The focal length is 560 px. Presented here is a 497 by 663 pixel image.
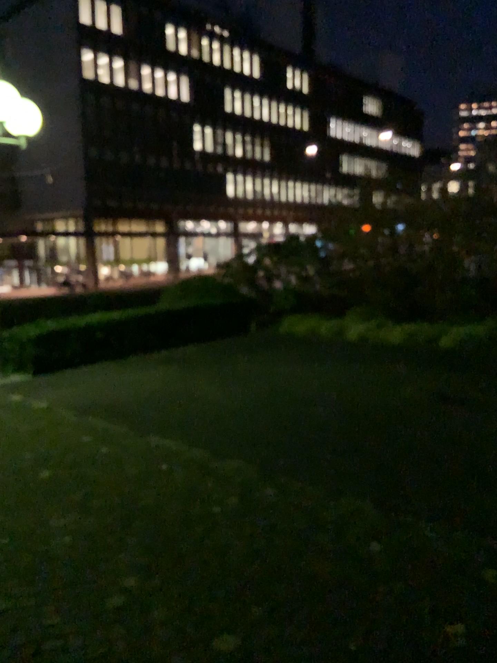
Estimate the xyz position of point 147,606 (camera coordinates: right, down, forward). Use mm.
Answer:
(-446, 1258, 2510)

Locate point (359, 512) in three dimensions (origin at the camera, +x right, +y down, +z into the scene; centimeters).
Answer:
(67, 112, 333)

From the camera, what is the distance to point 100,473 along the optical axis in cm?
407

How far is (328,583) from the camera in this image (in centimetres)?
263

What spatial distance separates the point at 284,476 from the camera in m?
3.93

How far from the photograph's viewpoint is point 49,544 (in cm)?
307

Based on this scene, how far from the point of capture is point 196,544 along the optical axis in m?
3.03

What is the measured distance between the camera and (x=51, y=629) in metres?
2.38

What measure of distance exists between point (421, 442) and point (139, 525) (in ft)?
7.83

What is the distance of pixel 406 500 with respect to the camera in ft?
11.5

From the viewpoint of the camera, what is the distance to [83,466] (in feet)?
13.9

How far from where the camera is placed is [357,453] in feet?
14.2

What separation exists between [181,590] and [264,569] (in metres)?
0.42

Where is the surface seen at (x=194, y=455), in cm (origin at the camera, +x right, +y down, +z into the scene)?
(-42, 103, 439)
